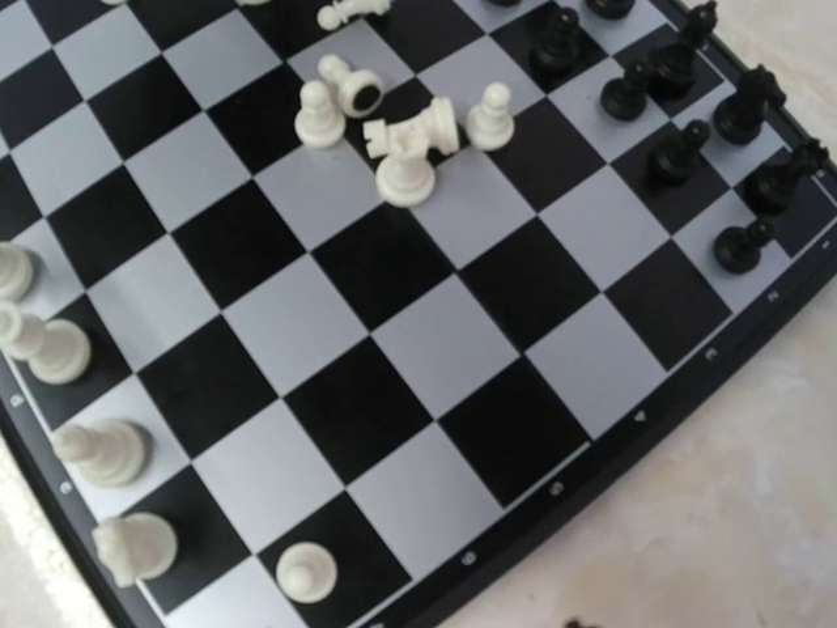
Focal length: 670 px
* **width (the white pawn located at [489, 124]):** 14 mm
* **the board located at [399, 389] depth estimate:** 190 mm
